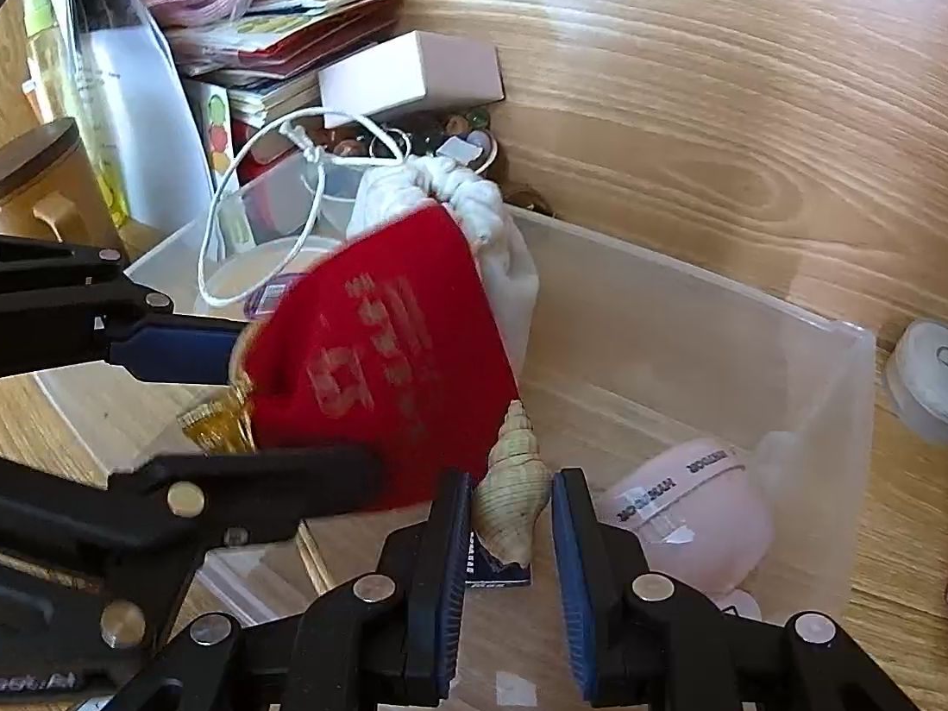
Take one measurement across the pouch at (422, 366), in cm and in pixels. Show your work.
Physical span ≈ 6.3 cm
Edges: (276, 305), (511, 404)
Apparent span = √((511 - 276)² + (404 - 305)²) = 255 px
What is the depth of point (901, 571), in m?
0.164
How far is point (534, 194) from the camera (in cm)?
31.1
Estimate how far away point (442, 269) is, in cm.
12.8
